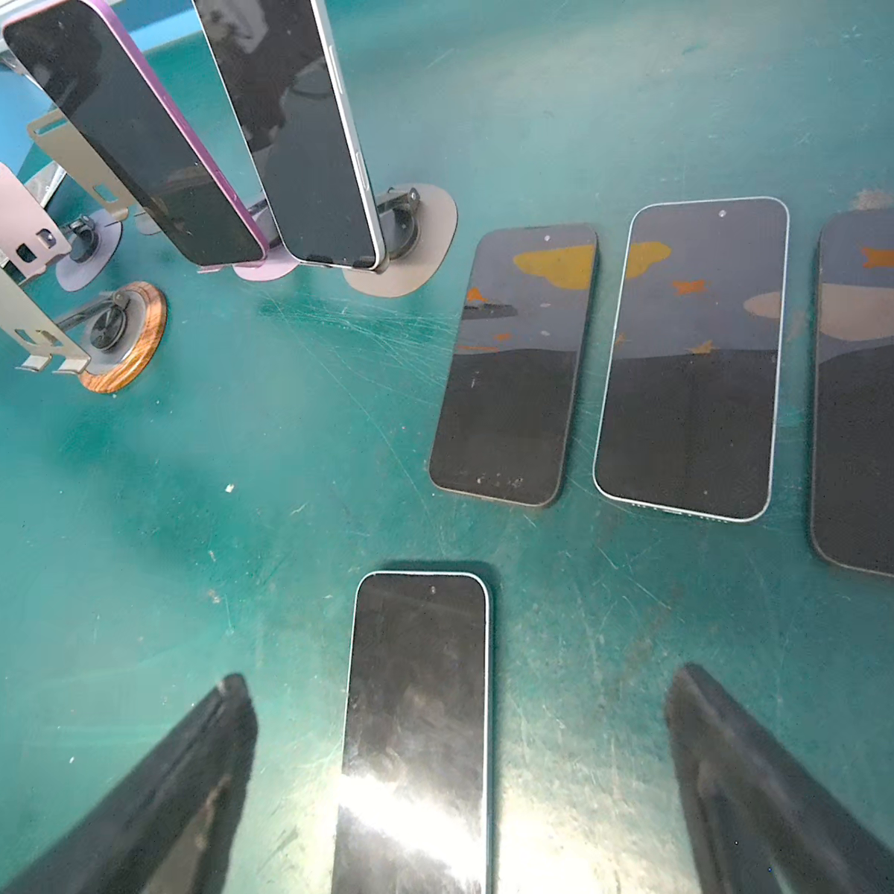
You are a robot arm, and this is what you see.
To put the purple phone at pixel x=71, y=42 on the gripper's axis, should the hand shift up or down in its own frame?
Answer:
Up.
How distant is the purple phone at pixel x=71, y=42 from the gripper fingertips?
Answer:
32.4cm.
